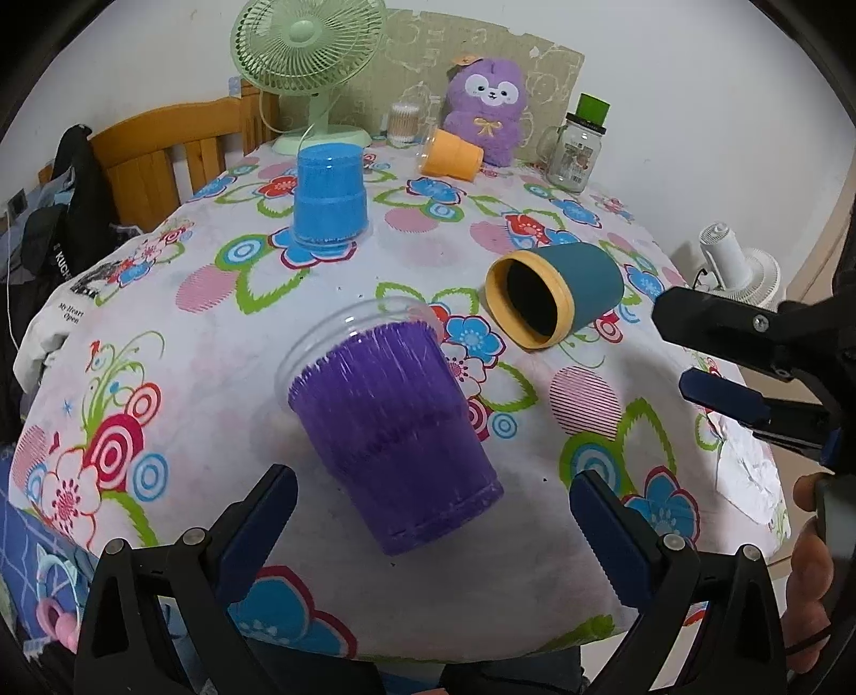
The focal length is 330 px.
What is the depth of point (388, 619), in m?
0.111
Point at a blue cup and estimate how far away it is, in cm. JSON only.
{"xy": [329, 198], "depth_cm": 22.0}
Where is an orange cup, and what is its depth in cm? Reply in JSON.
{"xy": [452, 155], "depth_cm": 35.8}
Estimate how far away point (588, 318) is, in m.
0.207
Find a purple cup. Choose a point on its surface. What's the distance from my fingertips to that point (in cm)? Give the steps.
Where the fingertips would meet: pixel (429, 458), depth ≈ 13.1 cm
Purple cup: pixel (396, 433), depth ≈ 10.7 cm
Forward = object depth - fingertip depth = 10.7 - 13.1 = -2.4 cm
Right of the fingertips ≈ -1.1 cm
Down from the fingertips ≈ -1.5 cm
Distance = √(forward² + right² + down²) = √((-2.4)² + (-1.1)² + (-1.5)²) = 3.0 cm
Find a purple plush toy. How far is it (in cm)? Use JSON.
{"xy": [487, 107], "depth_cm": 40.4}
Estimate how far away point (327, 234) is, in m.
0.241
